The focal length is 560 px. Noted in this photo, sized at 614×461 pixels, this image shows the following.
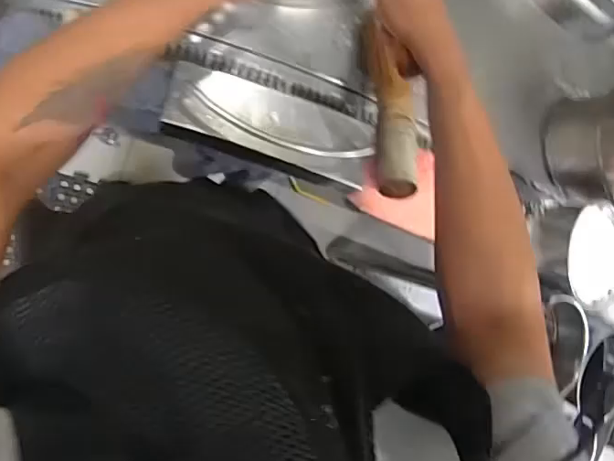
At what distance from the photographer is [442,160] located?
0.462 metres

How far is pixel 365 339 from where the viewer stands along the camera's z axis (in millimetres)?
260

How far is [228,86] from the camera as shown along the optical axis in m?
0.644

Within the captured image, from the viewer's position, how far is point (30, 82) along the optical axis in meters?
0.320

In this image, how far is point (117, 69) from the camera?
36.2 cm

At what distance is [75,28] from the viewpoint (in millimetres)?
342

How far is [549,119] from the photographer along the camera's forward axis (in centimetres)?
92.8

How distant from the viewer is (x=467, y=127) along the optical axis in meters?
0.446
